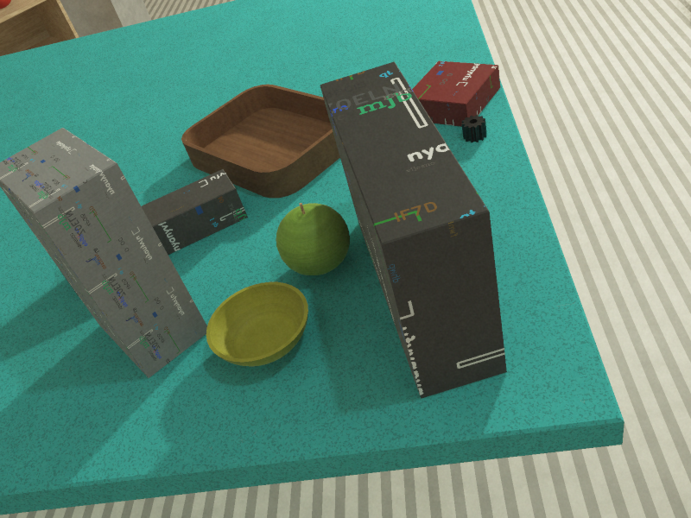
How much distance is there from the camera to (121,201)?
1.459 feet

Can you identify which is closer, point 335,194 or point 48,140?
point 48,140

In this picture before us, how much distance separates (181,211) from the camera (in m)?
0.618

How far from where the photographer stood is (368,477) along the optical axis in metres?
1.197

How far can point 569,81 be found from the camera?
6.683 feet

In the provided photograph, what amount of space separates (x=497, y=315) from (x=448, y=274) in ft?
0.177

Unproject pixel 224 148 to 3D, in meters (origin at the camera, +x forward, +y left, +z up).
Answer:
(0.761, 0.142, 0.130)

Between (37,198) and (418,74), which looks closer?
(37,198)

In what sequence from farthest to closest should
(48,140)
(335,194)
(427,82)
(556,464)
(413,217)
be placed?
(556,464) → (427,82) → (335,194) → (48,140) → (413,217)

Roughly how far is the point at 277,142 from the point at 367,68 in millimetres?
178

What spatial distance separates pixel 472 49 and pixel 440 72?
4.39 inches

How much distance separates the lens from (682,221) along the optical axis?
1.488 meters

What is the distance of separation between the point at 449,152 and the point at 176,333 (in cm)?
26.4

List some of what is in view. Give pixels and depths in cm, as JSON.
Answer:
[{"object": "tray", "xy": [265, 140], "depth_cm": 75.2}, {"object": "box", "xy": [104, 246], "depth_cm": 44.9}, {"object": "gear", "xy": [474, 129], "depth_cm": 64.7}, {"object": "bowl", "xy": [258, 324], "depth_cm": 53.0}]

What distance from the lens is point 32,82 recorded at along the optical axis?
3.547 feet

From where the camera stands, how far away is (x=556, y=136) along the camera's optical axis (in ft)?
6.032

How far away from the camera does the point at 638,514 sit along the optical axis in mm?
1040

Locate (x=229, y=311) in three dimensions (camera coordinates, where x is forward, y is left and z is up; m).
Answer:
(0.527, 0.094, -0.042)
